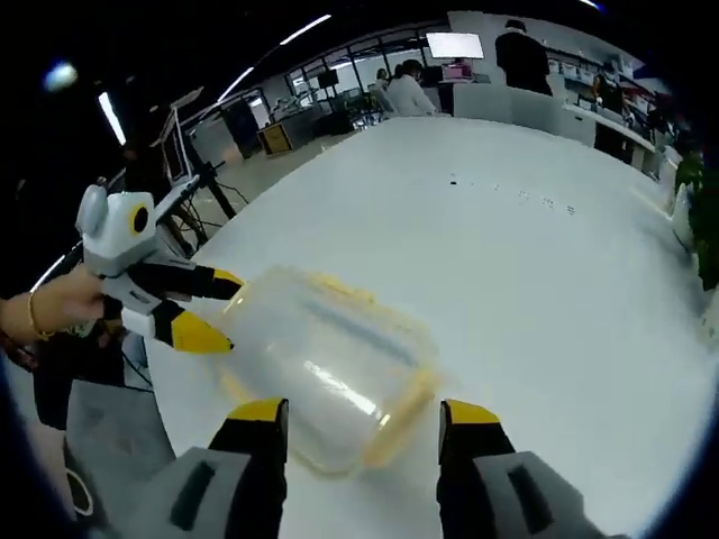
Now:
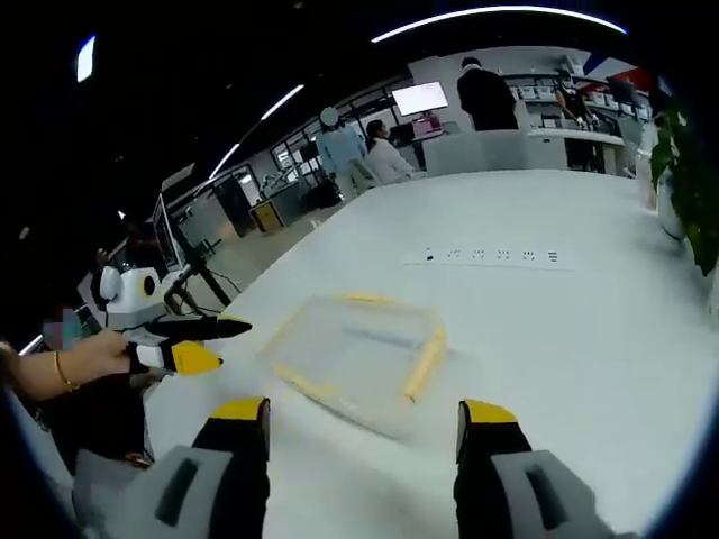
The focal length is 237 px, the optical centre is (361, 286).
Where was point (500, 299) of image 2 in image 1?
[513, 232]
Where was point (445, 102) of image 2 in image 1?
[481, 55]
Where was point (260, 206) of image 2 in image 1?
[268, 128]
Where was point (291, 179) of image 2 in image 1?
[304, 104]
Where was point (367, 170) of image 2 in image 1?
[387, 102]
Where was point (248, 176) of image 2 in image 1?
[259, 100]
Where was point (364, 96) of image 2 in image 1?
[394, 33]
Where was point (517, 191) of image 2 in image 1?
[539, 149]
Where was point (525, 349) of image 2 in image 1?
[532, 281]
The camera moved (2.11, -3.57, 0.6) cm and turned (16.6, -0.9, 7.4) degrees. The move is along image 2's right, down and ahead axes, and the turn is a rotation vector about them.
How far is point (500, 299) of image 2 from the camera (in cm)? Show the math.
Match in image 1: (513, 232)
Lens distortion: too large to triangulate
Depth by eye ≈ 26.2 cm
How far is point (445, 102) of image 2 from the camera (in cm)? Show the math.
Match in image 1: (481, 55)
Lens distortion: too large to triangulate
Depth by eye ≈ 194.5 cm
